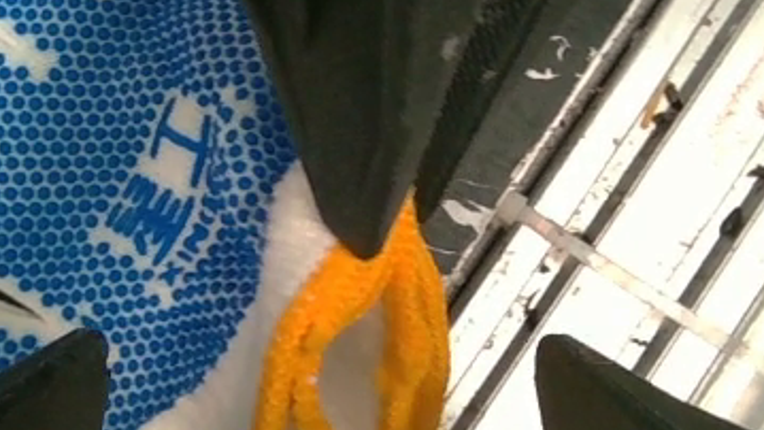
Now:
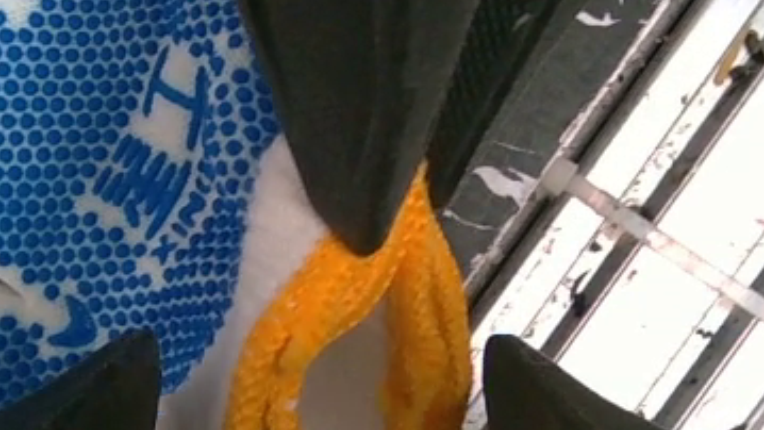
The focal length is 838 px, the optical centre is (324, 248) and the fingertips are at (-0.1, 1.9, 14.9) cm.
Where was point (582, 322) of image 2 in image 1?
[533, 334]
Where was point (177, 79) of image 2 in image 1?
[184, 126]
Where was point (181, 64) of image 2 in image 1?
[188, 113]
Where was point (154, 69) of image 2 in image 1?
[161, 117]
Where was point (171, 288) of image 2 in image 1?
[180, 306]
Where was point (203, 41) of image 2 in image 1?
[210, 93]
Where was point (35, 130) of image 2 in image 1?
[53, 171]
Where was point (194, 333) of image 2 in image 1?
[203, 344]
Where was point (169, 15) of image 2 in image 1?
[175, 71]
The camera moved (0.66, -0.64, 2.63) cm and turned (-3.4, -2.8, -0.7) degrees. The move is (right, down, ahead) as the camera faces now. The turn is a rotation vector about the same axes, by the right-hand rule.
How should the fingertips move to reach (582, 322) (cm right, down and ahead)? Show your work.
Match in image 1: (533, 334)
Lens distortion: small
With the camera's turn undone = (533, 334) rotated by (3.4, 2.8, 0.7) degrees = (575, 288)
Parallax in y = 288 − 322 = -34 px
Pixels from centre = 288 − 248 = 40 px
Depth = (focal length × move down − pixels from centre × move ahead) / parallax = (838 × (-0.64) − 40 × 2.63) / (-34) = (-536.32 − 105.2) / (-34) = -641.52 / (-34) = 18.9 cm
Right of the camera = (x − centre x) × depth / focal length = (582 − 324) × 18.9 / 838 = 5.8 cm
Down from the camera = (y − centre y) × depth / focal length = (322 − 248) × 18.9 / 838 = 1.7 cm
Offset = (right, down, depth) − fingertips = (5.8, 1.7, 18.9) − (-0.1, 1.9, 14.9) = (5.9, -0.2, 4.0) cm
Would closing now pinch that exact spot? no
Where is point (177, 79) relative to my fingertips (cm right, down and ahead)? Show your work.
Match in image 1: (184, 126)
Lens distortion: small
With the camera's turn undone = (184, 126) rotated by (3.4, 2.8, 0.7) degrees = (226, 74)
Parallax in x = 226 − 177 = 49 px
Pixels from centre = 226 − 324 = -98 px
Depth = (focal length × move right − pixels from centre × move ahead) / parallax = (838 × 0.66 − (-98) × 2.63) / 49 = (553.08 − (-257.74)) / 49 = 810.82 / 49 = 16.5 cm
Right of the camera = (x − centre x) × depth / focal length = (177 − 324) × 16.5 / 838 = -2.9 cm
Down from the camera = (y − centre y) × depth / focal length = (79 − 248) × 16.5 / 838 = -3.3 cm
Offset = (right, down, depth) − fingertips = (-2.9, -3.3, 16.5) − (-0.1, 1.9, 14.9) = (-2.8, -5.2, 1.6) cm
Would closing now pinch that exact spot? no
